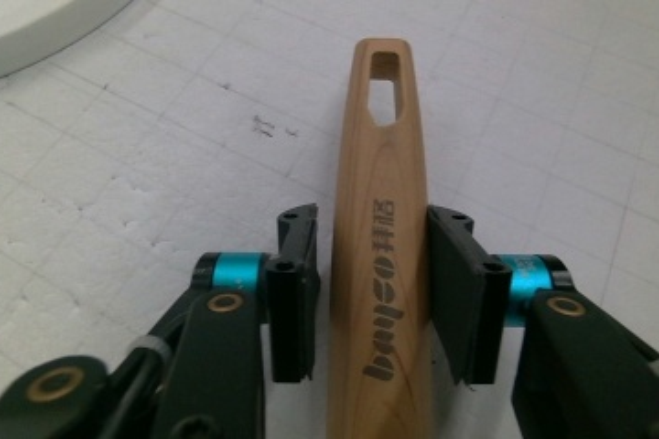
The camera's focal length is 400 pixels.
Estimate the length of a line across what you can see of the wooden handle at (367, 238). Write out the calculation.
True size ≈ 1.9 cm
Opposite edges: (334, 238), (425, 238)
Apparent size = 425 - 334 = 91 px
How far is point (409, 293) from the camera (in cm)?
7.8
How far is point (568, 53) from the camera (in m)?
0.14
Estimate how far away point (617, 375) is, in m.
0.05
